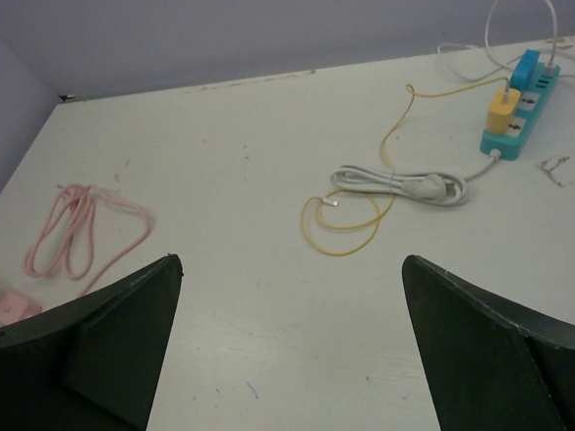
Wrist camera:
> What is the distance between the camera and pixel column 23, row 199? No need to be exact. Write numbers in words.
seventy-eight centimetres
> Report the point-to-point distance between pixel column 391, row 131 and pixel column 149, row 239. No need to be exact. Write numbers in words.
forty-two centimetres
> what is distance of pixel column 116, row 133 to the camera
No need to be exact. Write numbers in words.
eighty-one centimetres
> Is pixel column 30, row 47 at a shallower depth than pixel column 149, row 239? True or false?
false
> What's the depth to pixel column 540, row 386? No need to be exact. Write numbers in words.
seven centimetres
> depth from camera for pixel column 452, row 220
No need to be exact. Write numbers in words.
forty-nine centimetres
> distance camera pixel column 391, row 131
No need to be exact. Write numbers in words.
fifty-nine centimetres
